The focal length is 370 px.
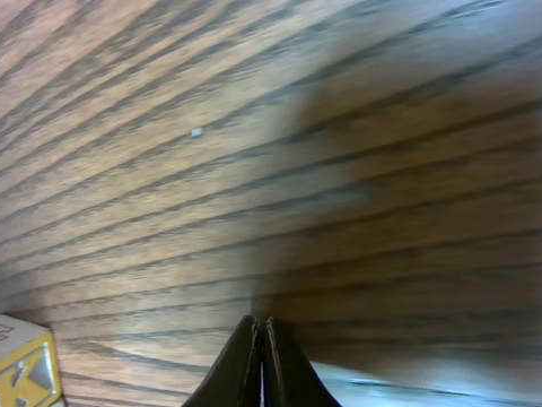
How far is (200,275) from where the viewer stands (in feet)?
0.335

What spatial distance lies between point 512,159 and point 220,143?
6.2cm

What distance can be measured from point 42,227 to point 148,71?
0.225ft

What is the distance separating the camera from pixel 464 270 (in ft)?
0.253

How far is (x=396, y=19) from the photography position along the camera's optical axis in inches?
2.79

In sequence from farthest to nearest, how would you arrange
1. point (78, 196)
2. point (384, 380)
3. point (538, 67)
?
point (78, 196)
point (384, 380)
point (538, 67)

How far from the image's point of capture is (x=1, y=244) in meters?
0.132

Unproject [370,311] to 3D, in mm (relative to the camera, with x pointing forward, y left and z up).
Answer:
(87, -23, -25)

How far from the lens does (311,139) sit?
82 millimetres

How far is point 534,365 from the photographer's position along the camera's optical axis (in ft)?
0.252

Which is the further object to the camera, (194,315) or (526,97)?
(194,315)

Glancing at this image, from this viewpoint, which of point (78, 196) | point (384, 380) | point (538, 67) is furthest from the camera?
point (78, 196)

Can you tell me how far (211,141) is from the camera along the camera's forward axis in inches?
3.59

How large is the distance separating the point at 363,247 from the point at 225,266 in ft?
0.121

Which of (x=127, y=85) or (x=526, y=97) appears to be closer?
(x=526, y=97)

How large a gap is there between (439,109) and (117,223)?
90 millimetres

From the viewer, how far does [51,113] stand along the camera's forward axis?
0.108m

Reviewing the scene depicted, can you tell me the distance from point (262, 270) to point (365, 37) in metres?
0.059

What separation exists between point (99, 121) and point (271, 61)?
0.054m

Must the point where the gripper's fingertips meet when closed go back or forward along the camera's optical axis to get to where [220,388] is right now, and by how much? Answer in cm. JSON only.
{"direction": "back", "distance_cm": 3.5}

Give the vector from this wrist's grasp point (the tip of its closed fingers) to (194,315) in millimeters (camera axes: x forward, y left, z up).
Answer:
(11, 19, 2)

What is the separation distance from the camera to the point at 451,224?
0.076 meters

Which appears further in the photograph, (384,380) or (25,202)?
(25,202)

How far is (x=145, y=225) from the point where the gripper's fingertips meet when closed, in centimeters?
4.5

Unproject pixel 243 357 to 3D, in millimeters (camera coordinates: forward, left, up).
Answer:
(70, 5, -30)

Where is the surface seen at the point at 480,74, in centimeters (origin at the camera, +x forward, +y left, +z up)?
(6.8, -3.9, 2.4)

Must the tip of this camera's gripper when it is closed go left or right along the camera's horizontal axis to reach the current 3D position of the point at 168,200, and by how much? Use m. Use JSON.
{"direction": "left", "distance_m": 0.025}
